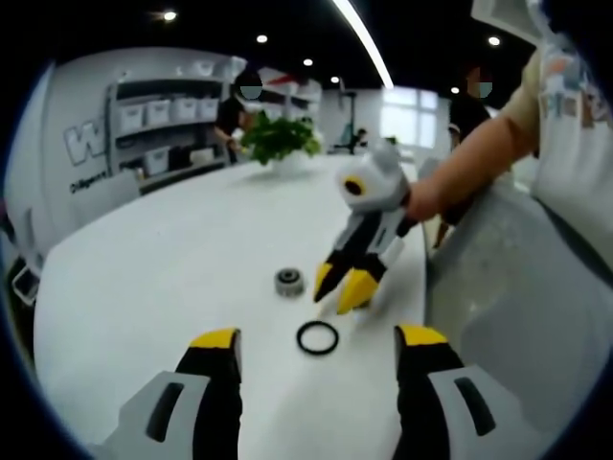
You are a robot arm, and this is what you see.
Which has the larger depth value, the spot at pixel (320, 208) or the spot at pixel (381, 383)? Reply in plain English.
Of the spot at pixel (320, 208) and the spot at pixel (381, 383), the one sitting further away is the spot at pixel (320, 208).
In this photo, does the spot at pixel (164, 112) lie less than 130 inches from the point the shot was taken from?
Yes.
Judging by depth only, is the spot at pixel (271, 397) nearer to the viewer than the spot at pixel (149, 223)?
Yes.
